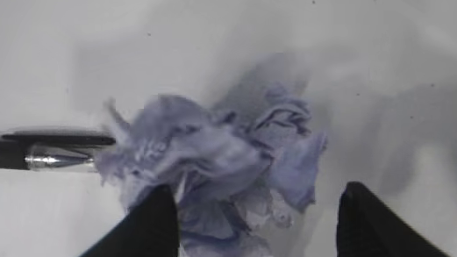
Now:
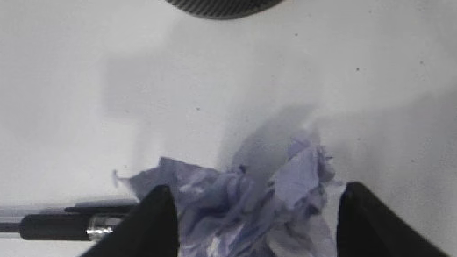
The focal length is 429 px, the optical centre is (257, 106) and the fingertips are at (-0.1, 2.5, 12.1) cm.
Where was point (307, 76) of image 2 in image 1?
[271, 10]
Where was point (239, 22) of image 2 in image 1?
out of view
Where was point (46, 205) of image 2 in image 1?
out of view
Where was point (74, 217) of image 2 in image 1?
[12, 145]
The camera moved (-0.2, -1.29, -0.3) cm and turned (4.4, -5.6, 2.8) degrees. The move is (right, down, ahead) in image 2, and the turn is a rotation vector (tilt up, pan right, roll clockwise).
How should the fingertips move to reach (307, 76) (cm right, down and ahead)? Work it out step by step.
Match in image 1: (271, 10)
Lens distortion: small
With the camera's turn undone = (271, 10) rotated by (-4.4, 5.6, -2.8) degrees = (309, 42)
Shift in y = 42 - 76 = -34 px
Pixels from centre = 42 - 106 = -64 px
Depth = (focal length × move down - pixels from centre × move ahead) / shift = (429 × (-1.29) - (-64) × (-0.3)) / (-34) = (-553.41 - 19.2) / (-34) = -572.61 / (-34) = 16.8 cm
Right of the camera = (x - centre x) × depth / focal length = (307 - 257) × 16.8 / 429 = 2.0 cm
Down from the camera = (y - centre y) × depth / focal length = (76 - 106) × 16.8 / 429 = -1.2 cm
Offset = (right, down, depth) - fingertips = (2.0, -1.2, 16.8) - (-0.1, 2.5, 12.1) = (2.1, -3.7, 4.7) cm
Between the fingers? no
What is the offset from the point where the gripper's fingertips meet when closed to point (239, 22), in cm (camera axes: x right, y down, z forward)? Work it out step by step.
Match in image 1: out of view, so can't triangulate
Estimated depth ≈ 16.5 cm
Right of the camera = (x - centre x) × depth / focal length = (239 - 257) × 16.5 / 429 = -0.7 cm
Down from the camera = (y - centre y) × depth / focal length = (22 - 106) × 16.5 / 429 = -3.2 cm
Offset = (right, down, depth) - fingertips = (-0.7, -3.2, 16.5) - (-0.1, 2.5, 12.1) = (-0.6, -5.7, 4.4) cm
Between the fingers? no
